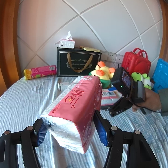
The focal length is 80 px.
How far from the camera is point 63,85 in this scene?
1.335 feet

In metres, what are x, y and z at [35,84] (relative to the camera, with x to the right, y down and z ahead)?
(-0.276, -0.002, 0.424)

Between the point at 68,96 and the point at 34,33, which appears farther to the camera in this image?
the point at 34,33

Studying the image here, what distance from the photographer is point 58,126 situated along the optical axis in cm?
7.8

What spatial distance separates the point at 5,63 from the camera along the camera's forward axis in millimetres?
375

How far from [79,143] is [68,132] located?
2.6 cm

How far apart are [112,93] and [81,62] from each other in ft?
0.87

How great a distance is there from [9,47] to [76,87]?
55.7cm

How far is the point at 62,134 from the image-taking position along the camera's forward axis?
0.276 ft

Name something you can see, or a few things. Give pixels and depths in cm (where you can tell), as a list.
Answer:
- pink tissue pack (75, 111): 8.0 cm
- blue container (167, 83)
- red case (135, 63): 57.5 cm

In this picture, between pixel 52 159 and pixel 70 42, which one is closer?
pixel 52 159

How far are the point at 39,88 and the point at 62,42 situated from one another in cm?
28.3

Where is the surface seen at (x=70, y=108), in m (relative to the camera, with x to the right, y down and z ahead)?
(-0.013, 0.025, 0.085)

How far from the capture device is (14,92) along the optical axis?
1.093 ft

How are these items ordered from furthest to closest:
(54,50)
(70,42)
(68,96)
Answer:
1. (54,50)
2. (70,42)
3. (68,96)

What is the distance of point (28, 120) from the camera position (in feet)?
0.78

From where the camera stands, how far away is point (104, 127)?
0.08 m

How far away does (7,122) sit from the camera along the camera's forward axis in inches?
7.53
